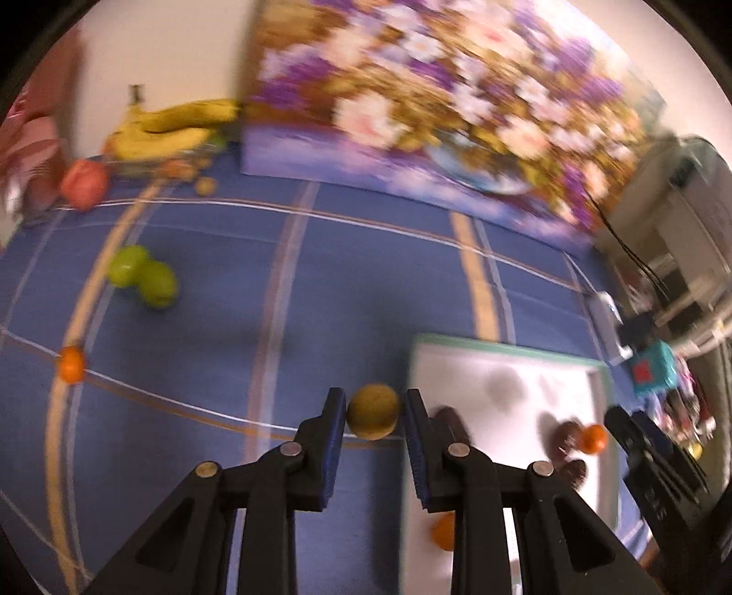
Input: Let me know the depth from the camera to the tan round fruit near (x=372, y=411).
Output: 0.114m
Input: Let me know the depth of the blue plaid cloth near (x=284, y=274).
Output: 0.257m
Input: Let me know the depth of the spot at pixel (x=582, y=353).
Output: 0.316m
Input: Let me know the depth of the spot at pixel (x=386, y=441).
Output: 0.213m
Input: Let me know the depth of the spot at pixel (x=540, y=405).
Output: 0.259m
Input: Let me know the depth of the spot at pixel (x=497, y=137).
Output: 0.280m
